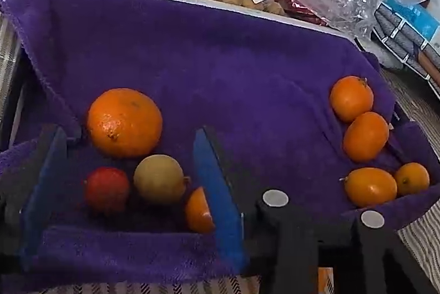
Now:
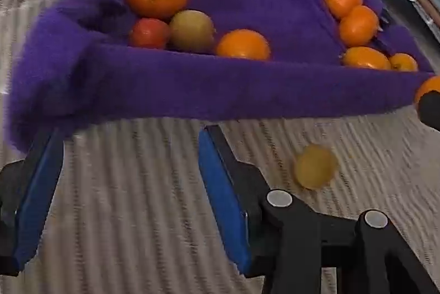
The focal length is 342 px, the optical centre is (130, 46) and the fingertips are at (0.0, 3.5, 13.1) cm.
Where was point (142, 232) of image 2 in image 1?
out of view
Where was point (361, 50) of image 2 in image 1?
[366, 172]
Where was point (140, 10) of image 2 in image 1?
[102, 148]
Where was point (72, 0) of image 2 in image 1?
[14, 151]
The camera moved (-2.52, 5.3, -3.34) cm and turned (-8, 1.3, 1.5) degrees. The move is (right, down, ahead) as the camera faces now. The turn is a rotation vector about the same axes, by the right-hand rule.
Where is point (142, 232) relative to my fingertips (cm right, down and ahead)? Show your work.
Same point in image 1: out of view, so can't triangulate
Depth by eye ≈ 12.9 cm
Right of the camera ≈ 0.5 cm
Down from the camera ≈ 7.8 cm
Offset = (right, down, depth) − fingertips = (0.5, 7.8, 12.9) − (0.0, 3.5, 13.1) = (0.5, 4.3, -0.2) cm
Between the fingers? no
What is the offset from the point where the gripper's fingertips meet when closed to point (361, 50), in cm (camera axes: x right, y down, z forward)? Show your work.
Same point in image 1: (366, 172)
Lens distortion: too large to triangulate
Depth by eye ≈ 22.6 cm
Right of the camera ≈ 18.3 cm
Down from the camera ≈ 0.4 cm
Offset = (right, down, depth) − fingertips = (18.3, 0.4, 22.6) − (0.0, 3.5, 13.1) = (18.3, -3.1, 9.5) cm
Between the fingers? no
